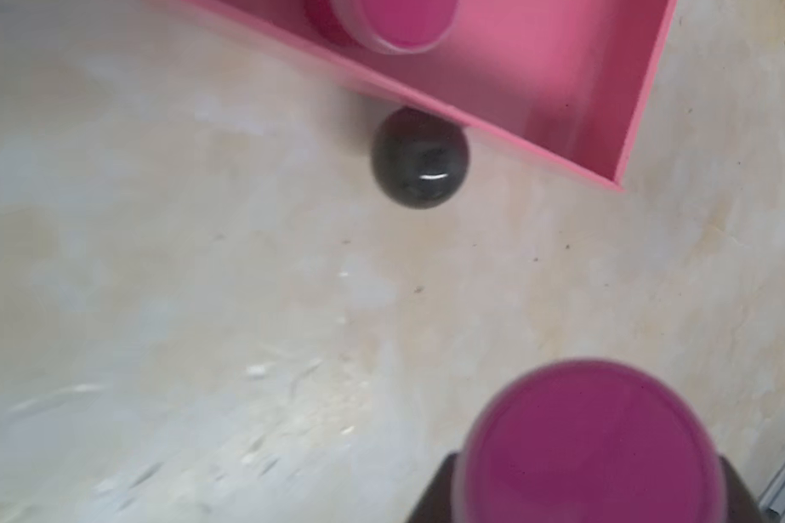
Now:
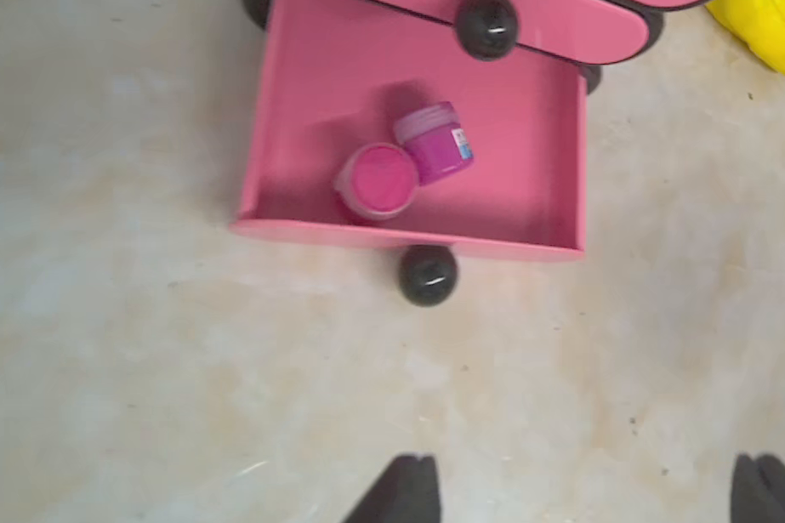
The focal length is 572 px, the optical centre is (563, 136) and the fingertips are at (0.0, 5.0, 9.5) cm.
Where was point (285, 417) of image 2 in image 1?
[127, 320]
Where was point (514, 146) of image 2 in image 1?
[567, 2]
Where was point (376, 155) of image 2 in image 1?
out of view
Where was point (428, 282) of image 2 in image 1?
[424, 175]
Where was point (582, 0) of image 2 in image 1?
out of view
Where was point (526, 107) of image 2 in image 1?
out of view
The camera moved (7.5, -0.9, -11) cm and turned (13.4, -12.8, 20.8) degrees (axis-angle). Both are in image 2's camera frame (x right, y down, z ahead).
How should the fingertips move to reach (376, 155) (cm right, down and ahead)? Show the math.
Same point in image 1: out of view, so can't triangulate
Depth by eye ≈ 27.1 cm
Right of the camera = (x − centre x) × depth / focal length = (376 − 563) × 27.1 / 572 = -8.9 cm
Down from the camera = (y − centre y) × depth / focal length = (155 − 136) × 27.1 / 572 = 0.9 cm
From the fingertips = (right, down, depth) − fingertips = (-8.9, 0.9, 27.1) − (0.0, 5.0, 9.5) = (-8.9, -4.1, 17.6) cm
Would closing now pinch that exact spot? no
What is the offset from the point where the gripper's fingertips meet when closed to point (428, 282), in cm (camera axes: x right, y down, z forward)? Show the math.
Same point in image 1: (424, 175)
Lens distortion: small
With the camera's turn undone = (424, 175) rotated by (-13.4, 12.8, -20.8) degrees = (597, 335)
Parallax in x = 597 − 428 = 169 px
Pixels from centre = 597 − 563 = 34 px
Depth = (focal length × move right − pixels from centre × move ahead) / parallax = (572 × 7.5 − 34 × (-11)) / 169 = (4290 − (-374)) / 169 = 4664 / 169 = 27.6 cm
Right of the camera ≈ -6.5 cm
Down from the camera ≈ 6.6 cm
From the fingertips = (right, down, depth) − fingertips = (-6.5, 6.6, 27.6) − (0.0, 5.0, 9.5) = (-6.5, 1.6, 18.1) cm
Would closing now pinch that exact spot? no
